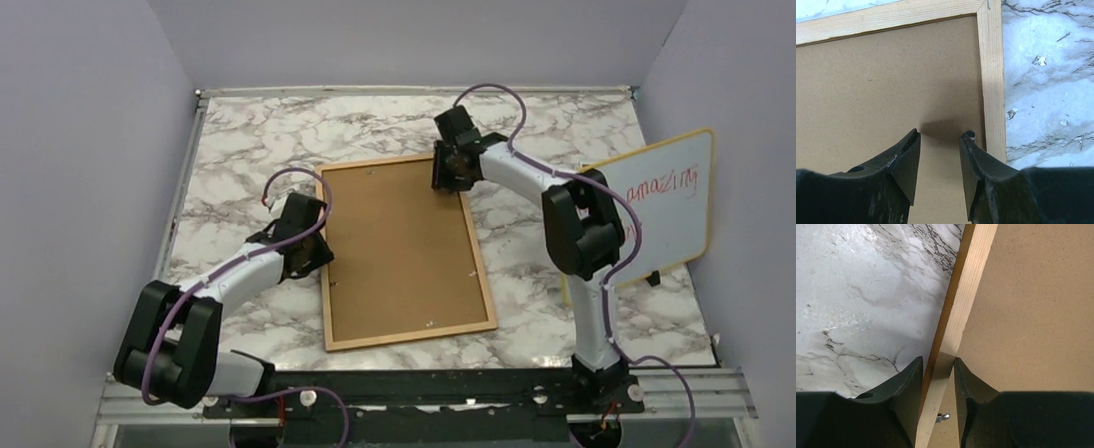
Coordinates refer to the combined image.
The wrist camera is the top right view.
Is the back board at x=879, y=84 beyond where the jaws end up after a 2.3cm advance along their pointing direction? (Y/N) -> Y
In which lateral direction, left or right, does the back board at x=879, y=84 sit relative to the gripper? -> left
